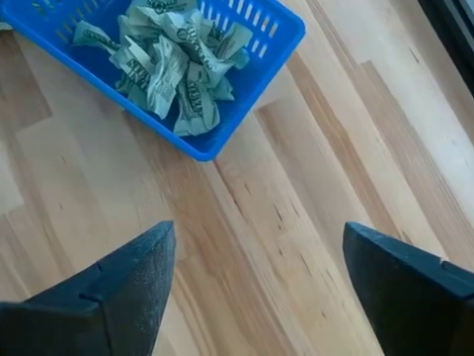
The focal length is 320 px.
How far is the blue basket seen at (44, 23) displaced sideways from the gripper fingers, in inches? About 5.3 inches left, I think.
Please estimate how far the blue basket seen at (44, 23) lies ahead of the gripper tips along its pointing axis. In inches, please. About 5.3 inches along the axis.
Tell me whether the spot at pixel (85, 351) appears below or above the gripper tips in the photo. In the photo, the spot at pixel (85, 351) is below the gripper tips.
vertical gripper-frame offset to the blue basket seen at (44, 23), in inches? Jog 3.1 inches up.
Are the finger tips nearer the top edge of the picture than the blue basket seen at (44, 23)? No.
